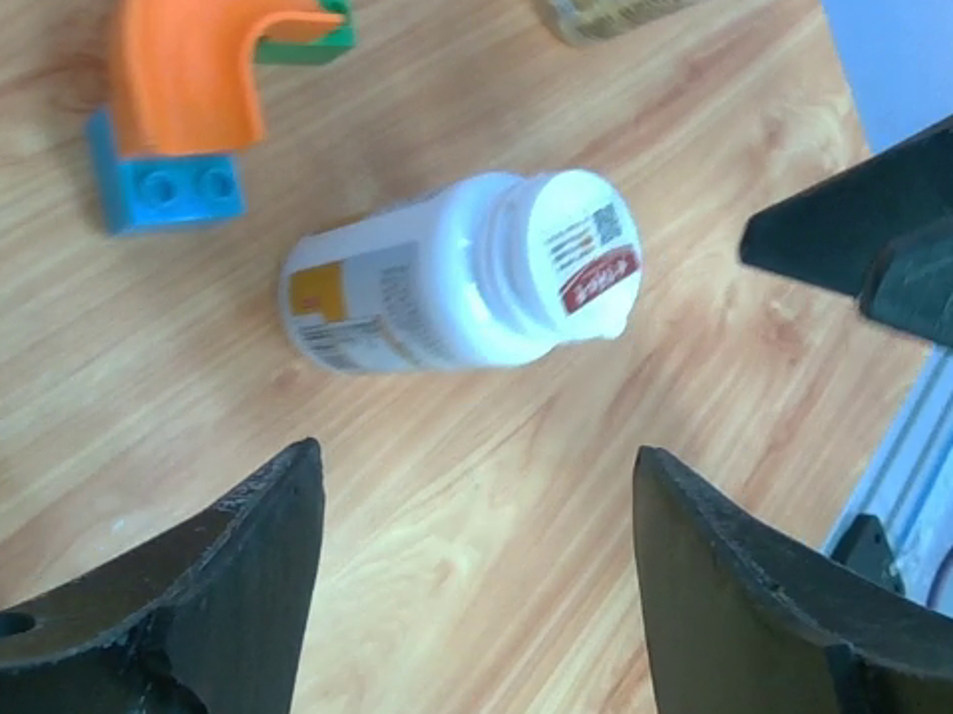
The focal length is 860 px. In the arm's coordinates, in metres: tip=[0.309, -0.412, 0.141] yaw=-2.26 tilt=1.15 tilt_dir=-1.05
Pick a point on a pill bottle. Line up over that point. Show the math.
Pill bottle: at (486, 275)
Going straight down, the gripper lands at: (202, 468)
Error right in the image ≈ 0.030 m
Error up in the image ≈ 0.045 m
Image right, in the arm's axes = (cos(yaw), sin(yaw)) = (cos(-2.26), sin(-2.26)) = (-0.636, -0.772)
Image up, in the arm's axes = (-sin(yaw), cos(yaw)) = (0.772, -0.636)
Move = error right · image right + error up · image up = 0.030 · (-0.636, -0.772) + 0.045 · (0.772, -0.636) = (0.016, -0.052) m
New position = tip + move = (0.309, -0.412) + (0.016, -0.052) = (0.325, -0.464) m
Length of the move = √(0.016² + (-0.052)²) = 0.054 m
Lined up already (within 0.02 m)? 0.054 ≥ 0.02, so no
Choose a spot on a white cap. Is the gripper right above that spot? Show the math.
White cap: at (573, 265)
Going straight down, the gripper lands at: (202, 468)
Error right in the image ≈ 0.044 m
Error up in the image ≈ 0.047 m
Image right, in the arm's axes = (cos(yaw), sin(yaw)) = (cos(-2.26), sin(-2.26)) = (-0.636, -0.772)
Image up, in the arm's axes = (-sin(yaw), cos(yaw)) = (0.772, -0.636)
Move = error right · image right + error up · image up = 0.044 · (-0.636, -0.772) + 0.047 · (0.772, -0.636) = (0.008, -0.064) m
New position = tip + move = (0.309, -0.412) + (0.008, -0.064) = (0.317, -0.476) m
Length of the move = √(0.008² + (-0.064)²) = 0.064 m
Lined up (within 0.02 m)? 0.064 ≥ 0.02, so no
